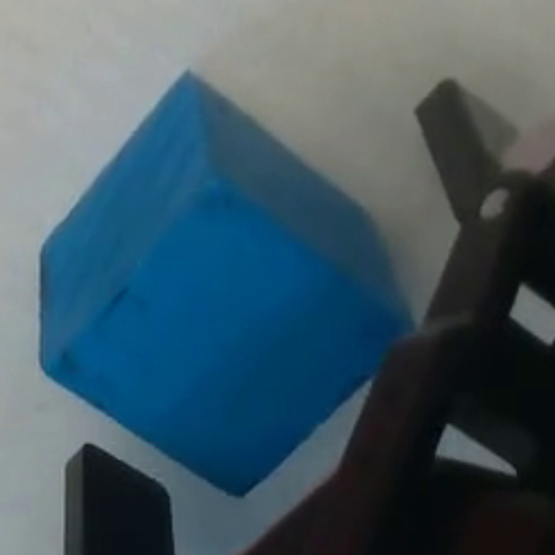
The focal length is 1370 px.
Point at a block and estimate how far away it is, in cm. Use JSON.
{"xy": [216, 318], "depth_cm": 23.9}
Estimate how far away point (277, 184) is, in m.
0.25
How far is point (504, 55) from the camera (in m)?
0.26
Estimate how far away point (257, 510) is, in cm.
32.7
